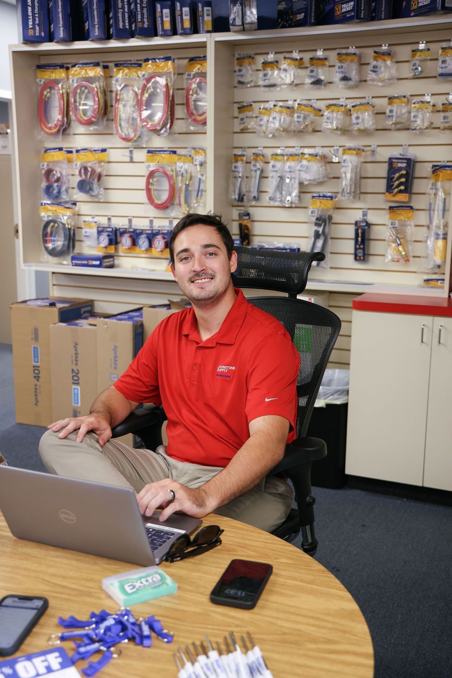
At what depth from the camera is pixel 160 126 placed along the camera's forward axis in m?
3.79

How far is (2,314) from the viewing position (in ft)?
21.9

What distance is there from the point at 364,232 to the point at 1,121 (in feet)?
19.2

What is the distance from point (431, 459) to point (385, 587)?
2.83 ft

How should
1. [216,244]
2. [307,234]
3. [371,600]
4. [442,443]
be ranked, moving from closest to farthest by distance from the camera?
[216,244] → [371,600] → [442,443] → [307,234]

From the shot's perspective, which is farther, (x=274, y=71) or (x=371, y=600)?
(x=274, y=71)

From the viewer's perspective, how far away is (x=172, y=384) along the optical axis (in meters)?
1.99

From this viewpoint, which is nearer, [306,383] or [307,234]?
[306,383]

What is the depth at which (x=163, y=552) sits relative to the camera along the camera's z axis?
1.23 meters

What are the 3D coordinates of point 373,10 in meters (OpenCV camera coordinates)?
(0.72, -1.61, 3.20)

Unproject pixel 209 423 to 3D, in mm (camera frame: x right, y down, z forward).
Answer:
(-49, 248, 1909)

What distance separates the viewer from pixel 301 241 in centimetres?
374

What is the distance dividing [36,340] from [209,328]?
2.42 meters

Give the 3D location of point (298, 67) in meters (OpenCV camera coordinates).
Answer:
(0.39, -1.47, 3.52)

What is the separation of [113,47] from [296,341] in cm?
264

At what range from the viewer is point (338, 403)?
129 inches

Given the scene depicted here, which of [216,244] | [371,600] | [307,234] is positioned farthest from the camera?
[307,234]

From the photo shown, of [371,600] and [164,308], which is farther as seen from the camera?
[164,308]

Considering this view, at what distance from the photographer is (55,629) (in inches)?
40.2

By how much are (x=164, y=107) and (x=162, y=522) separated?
117 inches

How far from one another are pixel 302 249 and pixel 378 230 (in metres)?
0.46

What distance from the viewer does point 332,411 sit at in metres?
3.30

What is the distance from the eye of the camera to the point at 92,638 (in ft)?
3.26
